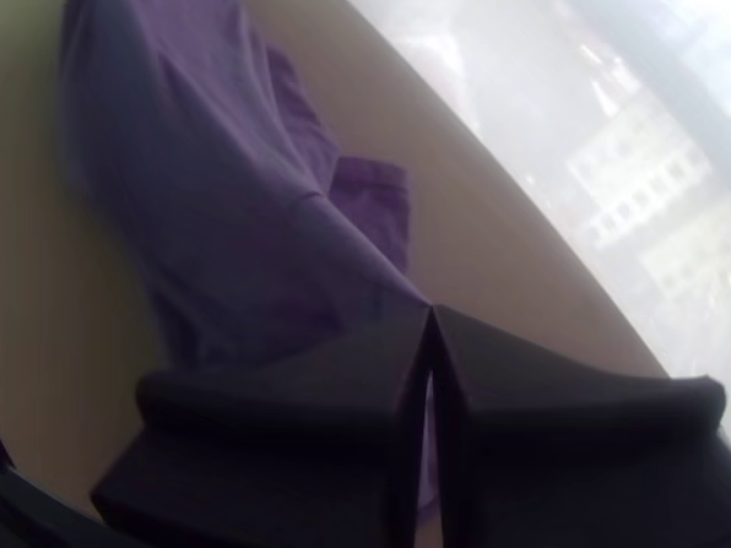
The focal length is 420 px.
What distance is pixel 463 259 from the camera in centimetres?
34.8

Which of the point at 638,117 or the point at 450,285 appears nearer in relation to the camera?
the point at 450,285

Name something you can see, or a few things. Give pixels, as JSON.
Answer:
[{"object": "t-shirt", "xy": [212, 195]}]

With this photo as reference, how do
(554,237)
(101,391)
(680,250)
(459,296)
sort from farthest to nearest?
(680,250)
(554,237)
(459,296)
(101,391)

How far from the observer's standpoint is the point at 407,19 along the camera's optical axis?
682 mm

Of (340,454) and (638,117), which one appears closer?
(340,454)

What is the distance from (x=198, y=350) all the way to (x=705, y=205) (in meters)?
0.626

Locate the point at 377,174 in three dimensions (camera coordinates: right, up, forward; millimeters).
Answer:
(9, 81, 338)

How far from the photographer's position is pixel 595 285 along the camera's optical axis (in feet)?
1.310

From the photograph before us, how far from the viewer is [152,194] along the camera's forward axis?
0.213 m

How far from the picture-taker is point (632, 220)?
1.785 feet

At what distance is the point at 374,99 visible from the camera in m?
0.396

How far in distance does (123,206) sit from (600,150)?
608mm

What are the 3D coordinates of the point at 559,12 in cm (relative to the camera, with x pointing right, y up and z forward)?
(28.1, 38.5, 48.8)

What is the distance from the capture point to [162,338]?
0.223 m

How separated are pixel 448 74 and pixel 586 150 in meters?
0.283

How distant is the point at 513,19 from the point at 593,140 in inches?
9.23

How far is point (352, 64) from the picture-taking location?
40.8cm
